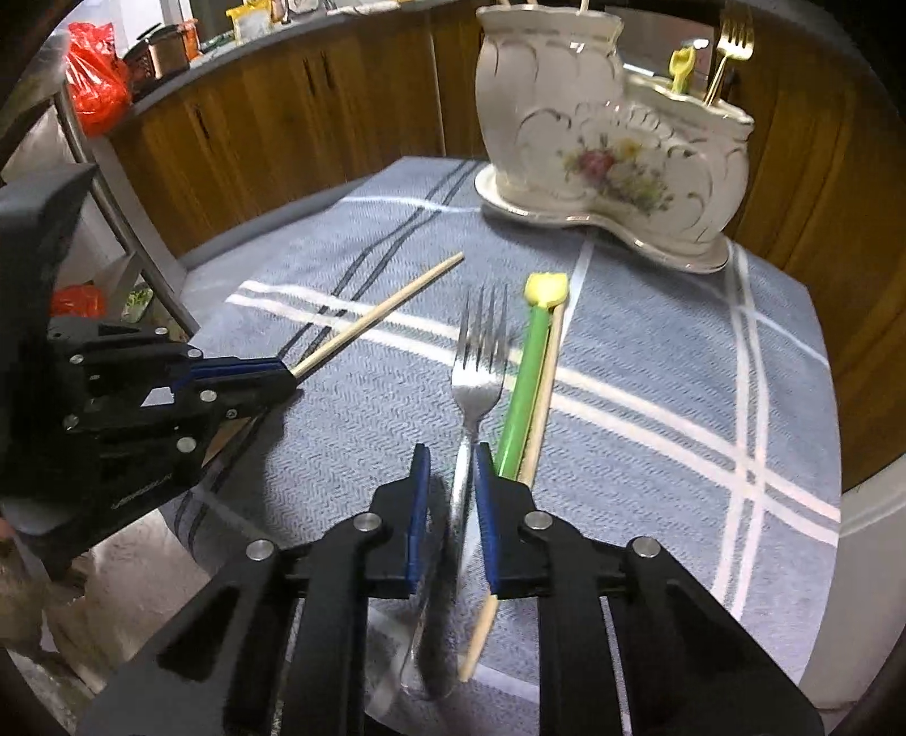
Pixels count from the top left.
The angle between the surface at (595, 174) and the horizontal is 76°.
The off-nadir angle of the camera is 34°.
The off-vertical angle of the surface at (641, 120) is 27°.
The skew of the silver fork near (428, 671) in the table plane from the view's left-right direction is 81°.
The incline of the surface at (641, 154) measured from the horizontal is 85°.
